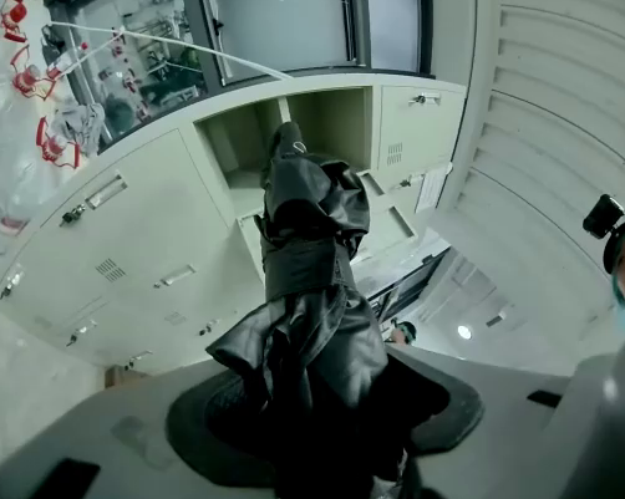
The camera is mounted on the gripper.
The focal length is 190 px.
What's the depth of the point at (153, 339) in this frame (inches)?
22.0 inches.
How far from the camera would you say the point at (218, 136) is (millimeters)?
623 millimeters.
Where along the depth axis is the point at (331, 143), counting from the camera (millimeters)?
683 millimeters.
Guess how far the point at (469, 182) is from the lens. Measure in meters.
1.491 meters.
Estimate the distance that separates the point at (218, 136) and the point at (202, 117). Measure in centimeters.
41.9 centimeters.
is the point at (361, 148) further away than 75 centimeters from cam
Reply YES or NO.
NO.
